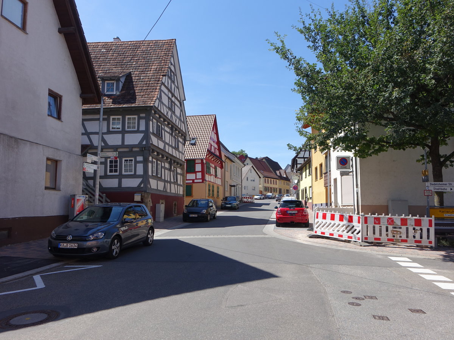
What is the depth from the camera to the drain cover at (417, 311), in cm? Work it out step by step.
Edges: (409, 310), (425, 311)
Real span parallel to the image plane ≈ 22.9 cm
Span in the image = sqrt((425 - 409)^2 + (311 - 310)^2) = 16 px
Focal length ≈ 370 px
Depth = focal length * real span / span in the image = 370 * 22.9 / 16 = 529.6 cm
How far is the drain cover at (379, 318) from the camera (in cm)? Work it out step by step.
Edges: (373, 317), (389, 318)
Real span parallel to the image plane ≈ 21.7 cm
Span in the image = sqrt((389 - 373)^2 + (318 - 317)^2) = 16 px
Depth = focal length * real span / span in the image = 370 * 21.7 / 16 = 501.8 cm
